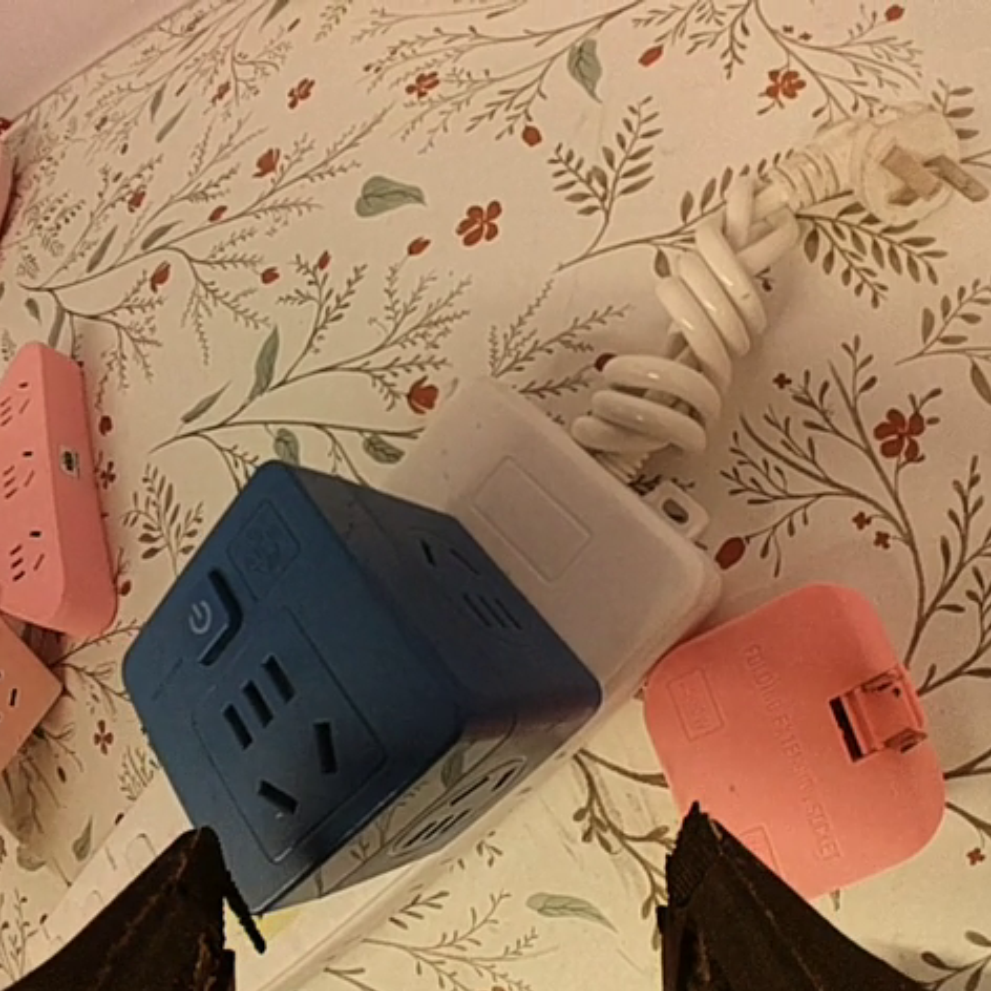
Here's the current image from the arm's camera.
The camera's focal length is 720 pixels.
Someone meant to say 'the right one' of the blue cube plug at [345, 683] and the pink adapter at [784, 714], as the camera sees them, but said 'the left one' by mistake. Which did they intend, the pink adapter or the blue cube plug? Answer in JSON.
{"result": "the pink adapter"}
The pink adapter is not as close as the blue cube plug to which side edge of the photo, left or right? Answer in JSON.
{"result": "left"}
